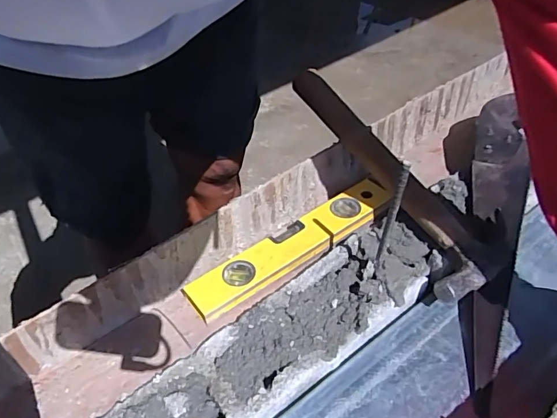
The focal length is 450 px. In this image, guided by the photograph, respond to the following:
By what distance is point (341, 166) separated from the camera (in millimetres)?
617

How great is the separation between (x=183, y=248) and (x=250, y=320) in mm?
110

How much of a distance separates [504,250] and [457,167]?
16.0cm

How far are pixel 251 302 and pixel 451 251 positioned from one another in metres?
0.226

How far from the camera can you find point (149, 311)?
0.501 metres

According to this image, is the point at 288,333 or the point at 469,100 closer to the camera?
the point at 288,333

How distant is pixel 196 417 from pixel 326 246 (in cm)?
24.5

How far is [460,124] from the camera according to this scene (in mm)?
742

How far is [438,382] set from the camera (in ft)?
1.432

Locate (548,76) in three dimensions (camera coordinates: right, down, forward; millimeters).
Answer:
(178, -87, 318)

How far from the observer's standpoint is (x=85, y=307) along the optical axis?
43.6 cm

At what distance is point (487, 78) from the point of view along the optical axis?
756 mm

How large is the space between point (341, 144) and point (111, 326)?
1.183 feet

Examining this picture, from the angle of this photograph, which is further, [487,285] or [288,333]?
[487,285]

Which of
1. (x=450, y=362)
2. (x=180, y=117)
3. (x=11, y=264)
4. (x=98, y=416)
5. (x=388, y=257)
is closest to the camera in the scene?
(x=98, y=416)

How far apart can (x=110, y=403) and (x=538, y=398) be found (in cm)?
40.4

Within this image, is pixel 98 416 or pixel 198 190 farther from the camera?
pixel 198 190

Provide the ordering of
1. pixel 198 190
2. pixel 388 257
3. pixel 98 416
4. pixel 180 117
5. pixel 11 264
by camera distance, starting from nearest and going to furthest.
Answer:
pixel 98 416 → pixel 388 257 → pixel 180 117 → pixel 198 190 → pixel 11 264

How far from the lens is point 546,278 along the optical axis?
540 millimetres

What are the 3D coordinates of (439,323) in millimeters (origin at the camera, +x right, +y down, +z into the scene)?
(171, 125, 487)

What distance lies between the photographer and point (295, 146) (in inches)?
56.99

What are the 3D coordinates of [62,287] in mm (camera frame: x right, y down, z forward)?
(-507, 186, 1005)

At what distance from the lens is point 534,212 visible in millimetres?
614
